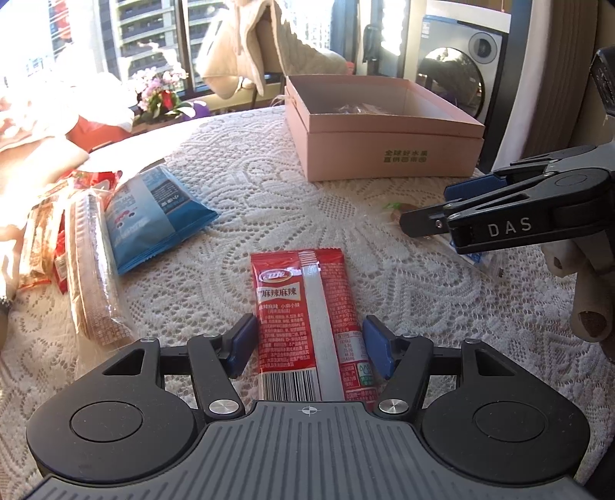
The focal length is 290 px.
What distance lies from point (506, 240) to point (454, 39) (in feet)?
5.628

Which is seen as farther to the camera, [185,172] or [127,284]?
[185,172]

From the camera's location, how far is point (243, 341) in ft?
0.367

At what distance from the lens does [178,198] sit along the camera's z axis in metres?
0.223

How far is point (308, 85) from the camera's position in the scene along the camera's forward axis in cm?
35.6

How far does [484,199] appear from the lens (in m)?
0.116

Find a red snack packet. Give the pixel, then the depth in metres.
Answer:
[311,323], 0.151 metres

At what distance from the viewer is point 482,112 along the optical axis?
1.189 metres

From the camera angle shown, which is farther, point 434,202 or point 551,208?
point 434,202

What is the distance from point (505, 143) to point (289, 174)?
0.868 metres

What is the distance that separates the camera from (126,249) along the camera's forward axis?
0.622 ft

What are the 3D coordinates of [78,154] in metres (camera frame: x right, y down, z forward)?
(-0.340, -0.147, 0.306)

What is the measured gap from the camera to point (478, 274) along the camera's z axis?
0.619 feet

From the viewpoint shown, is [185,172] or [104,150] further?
[104,150]

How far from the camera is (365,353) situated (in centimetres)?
14.0

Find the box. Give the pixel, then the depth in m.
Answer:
(384, 153), 0.253 m

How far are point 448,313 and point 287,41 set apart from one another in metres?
1.493

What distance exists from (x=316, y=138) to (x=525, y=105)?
834mm

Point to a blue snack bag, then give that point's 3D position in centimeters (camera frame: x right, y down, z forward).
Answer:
(150, 215), at (-12.9, -3.2, 21.1)

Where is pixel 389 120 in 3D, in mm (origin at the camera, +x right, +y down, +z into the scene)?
(73, -119, 232)
